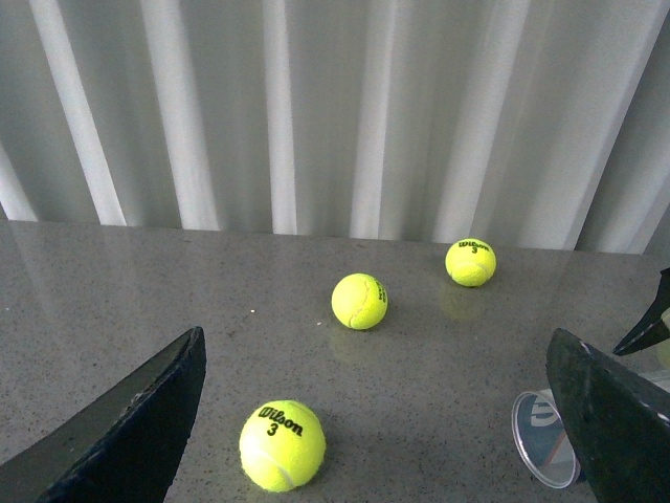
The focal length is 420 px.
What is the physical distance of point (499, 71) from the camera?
55.9 cm

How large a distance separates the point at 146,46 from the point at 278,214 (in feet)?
0.994

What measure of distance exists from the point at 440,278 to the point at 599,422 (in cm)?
55.0

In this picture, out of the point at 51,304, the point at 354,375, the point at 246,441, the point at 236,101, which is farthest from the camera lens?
the point at 236,101

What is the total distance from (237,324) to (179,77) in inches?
13.59

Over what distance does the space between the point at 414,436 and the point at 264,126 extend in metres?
0.472

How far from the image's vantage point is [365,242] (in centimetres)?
70.7

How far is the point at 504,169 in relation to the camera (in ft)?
2.145

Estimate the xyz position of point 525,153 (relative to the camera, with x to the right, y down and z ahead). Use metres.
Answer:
(0.296, -0.162, 0.646)

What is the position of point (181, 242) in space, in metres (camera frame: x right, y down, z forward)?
(-0.246, -0.024, 0.672)

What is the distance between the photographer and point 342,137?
0.635 meters

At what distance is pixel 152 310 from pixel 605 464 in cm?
52.2

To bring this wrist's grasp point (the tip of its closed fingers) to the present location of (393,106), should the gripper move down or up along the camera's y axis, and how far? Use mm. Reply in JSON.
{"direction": "up", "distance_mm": 232}

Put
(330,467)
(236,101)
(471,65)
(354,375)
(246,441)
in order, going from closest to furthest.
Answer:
(246,441)
(330,467)
(354,375)
(471,65)
(236,101)

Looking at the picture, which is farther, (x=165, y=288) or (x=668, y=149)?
(x=668, y=149)

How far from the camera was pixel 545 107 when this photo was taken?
0.605 meters

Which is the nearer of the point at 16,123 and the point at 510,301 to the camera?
the point at 510,301

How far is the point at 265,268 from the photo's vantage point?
2.026ft

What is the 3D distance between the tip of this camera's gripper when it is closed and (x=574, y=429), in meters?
0.048

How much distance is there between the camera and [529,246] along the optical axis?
2.401 ft

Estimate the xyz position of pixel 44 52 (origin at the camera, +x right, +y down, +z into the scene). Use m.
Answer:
(-0.403, -0.284, 0.576)

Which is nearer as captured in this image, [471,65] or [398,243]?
[471,65]

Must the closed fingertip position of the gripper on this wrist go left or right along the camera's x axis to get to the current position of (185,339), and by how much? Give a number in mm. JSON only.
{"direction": "left", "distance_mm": 42}

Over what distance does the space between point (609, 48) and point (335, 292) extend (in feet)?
1.580

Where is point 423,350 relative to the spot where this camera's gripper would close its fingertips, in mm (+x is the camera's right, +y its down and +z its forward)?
(95, 87, 385)

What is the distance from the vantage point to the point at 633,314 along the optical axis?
570 millimetres

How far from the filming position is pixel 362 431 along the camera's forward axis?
38.7 cm
